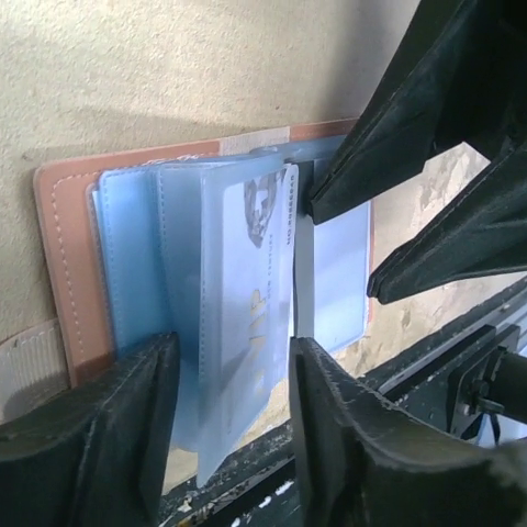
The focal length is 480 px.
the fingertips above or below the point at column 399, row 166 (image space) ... below
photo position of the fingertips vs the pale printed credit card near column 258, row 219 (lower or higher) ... lower
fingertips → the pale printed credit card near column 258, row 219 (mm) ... 40
